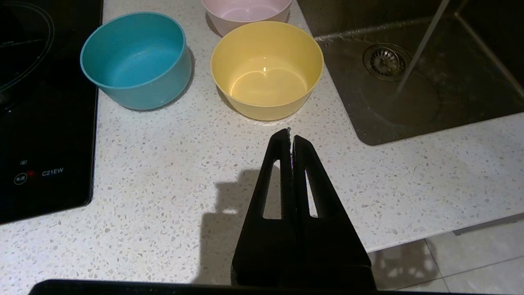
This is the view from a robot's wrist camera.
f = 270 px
Of the pale pink bowl at 231,13 and the teal blue bowl at 135,58, the one sitting further away is the pale pink bowl.
The physical width of the teal blue bowl at 135,58 comes out to 11 cm.
The estimated distance from the black hob at 48,93 to the teal blue bowl at 135,58 is 11 cm.
The straight-line distance between the pale pink bowl at 231,13 and the yellow bowl at 266,57 is 11 cm.
